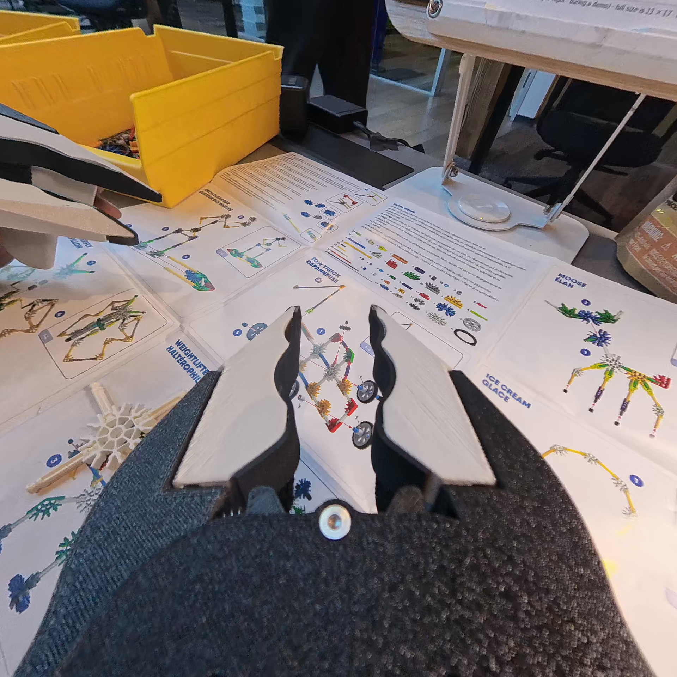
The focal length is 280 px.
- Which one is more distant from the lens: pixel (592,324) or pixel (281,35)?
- pixel (281,35)
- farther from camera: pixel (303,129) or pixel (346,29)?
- Pixel (346,29), by depth.
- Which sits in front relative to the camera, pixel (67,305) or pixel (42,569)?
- Pixel (42,569) is in front.
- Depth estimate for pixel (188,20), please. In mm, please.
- Pixel (188,20) sits about 3602 mm away.
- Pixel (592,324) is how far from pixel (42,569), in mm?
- Straight line: 382 mm.
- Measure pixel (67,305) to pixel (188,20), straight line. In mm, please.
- 5503 mm
